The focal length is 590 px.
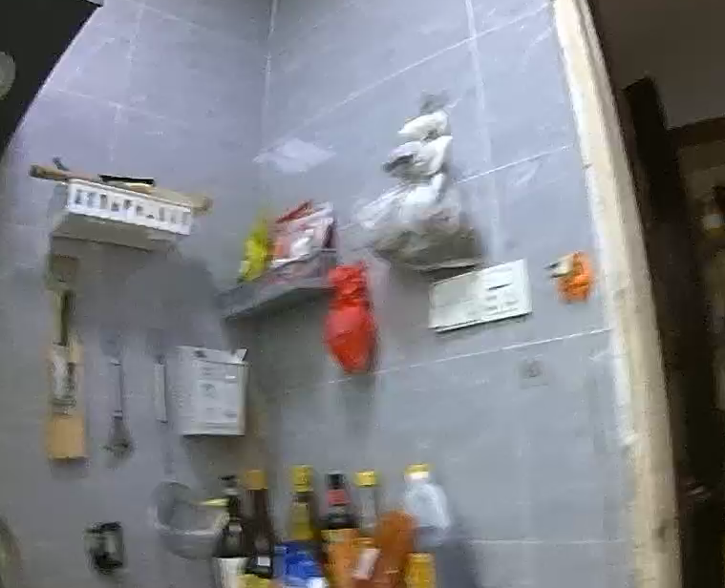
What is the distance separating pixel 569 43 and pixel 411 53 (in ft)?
1.101

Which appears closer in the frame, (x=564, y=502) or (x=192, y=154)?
(x=564, y=502)

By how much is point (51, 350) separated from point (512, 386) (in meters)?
0.766

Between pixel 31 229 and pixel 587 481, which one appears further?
pixel 31 229

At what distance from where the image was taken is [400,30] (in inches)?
45.34

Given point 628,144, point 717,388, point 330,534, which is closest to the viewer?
point 628,144

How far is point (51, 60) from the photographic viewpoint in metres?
0.699

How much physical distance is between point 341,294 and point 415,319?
143 mm

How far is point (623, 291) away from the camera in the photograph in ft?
2.520

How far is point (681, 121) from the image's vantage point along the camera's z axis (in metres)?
1.810

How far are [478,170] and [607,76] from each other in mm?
274

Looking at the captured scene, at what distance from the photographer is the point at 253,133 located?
1.382 meters

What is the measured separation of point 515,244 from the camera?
88.6 cm

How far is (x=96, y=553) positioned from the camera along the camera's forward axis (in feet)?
2.789

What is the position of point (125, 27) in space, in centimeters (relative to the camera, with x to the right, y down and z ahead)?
(-54.7, -62.1, 115.6)

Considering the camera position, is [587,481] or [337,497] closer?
[587,481]

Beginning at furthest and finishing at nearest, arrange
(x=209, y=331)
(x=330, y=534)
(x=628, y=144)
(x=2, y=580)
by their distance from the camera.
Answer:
1. (x=209, y=331)
2. (x=330, y=534)
3. (x=628, y=144)
4. (x=2, y=580)

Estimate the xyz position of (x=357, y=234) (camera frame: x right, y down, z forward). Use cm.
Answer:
(-1.1, -11.3, 111.5)

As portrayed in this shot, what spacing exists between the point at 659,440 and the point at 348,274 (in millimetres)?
591

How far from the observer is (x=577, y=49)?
879mm

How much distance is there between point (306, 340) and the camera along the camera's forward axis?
116.5cm

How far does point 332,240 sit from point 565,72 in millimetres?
534

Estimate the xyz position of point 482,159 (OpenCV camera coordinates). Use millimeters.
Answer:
(190, -228, 953)
